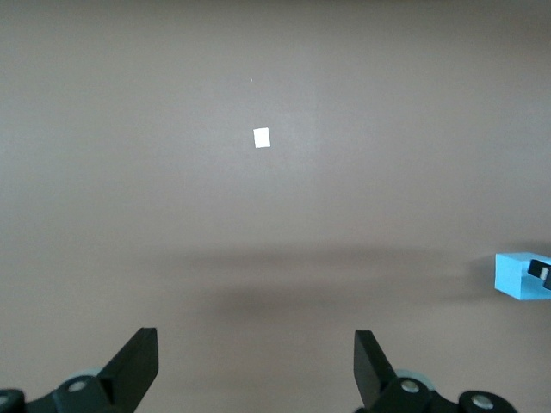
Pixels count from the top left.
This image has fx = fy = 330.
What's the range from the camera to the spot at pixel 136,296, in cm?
Close to 56.2 centimetres.
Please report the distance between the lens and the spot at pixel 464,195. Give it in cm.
Looks like 55.3 centimetres.
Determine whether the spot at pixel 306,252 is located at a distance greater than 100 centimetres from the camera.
Nope
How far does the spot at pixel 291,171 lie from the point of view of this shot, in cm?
Somewhere near 54.2 centimetres.
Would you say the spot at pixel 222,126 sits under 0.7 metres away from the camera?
Yep
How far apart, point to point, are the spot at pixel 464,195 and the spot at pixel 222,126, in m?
Best guess: 0.414 metres.
